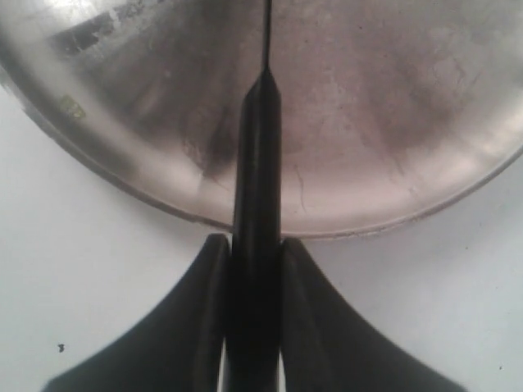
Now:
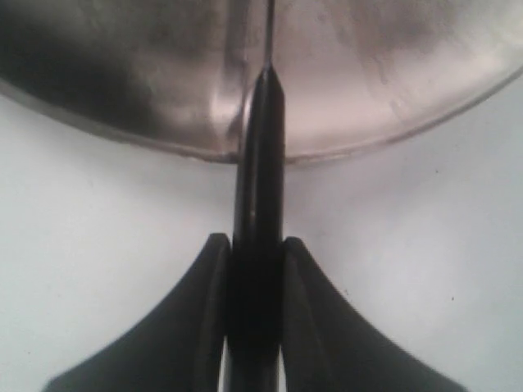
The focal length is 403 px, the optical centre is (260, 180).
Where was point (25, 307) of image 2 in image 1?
hidden
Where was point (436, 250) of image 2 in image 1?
[470, 314]
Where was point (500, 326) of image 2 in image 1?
out of view
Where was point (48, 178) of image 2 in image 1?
[151, 261]
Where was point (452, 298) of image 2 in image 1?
[492, 360]
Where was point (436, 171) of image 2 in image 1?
[459, 243]
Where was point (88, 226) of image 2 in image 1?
hidden
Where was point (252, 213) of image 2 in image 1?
moved
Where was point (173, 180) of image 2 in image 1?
hidden
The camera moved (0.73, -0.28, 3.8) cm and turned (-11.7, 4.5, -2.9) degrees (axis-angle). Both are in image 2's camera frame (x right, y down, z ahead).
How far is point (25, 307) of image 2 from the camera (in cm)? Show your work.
Same point in image 1: hidden, so can't triangulate
Depth ≈ 13.3 cm
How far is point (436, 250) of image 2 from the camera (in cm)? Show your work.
Same point in image 1: (470, 314)
Lens distortion: small
With the camera's turn undone = (470, 314) rotated by (11.7, -4.5, 2.9) degrees = (418, 233)
Parallax in x = 418 − 436 = -18 px
Pixels from centre = 418 − 260 = 158 px
Depth = (focal length × move right − pixels from centre × move ahead) ÷ parallax = (403 × 0.73 − 158 × 3.8) ÷ (-18) = (294.19 − 600.4) ÷ (-18) = -306.21 ÷ (-18) = 17.0 cm
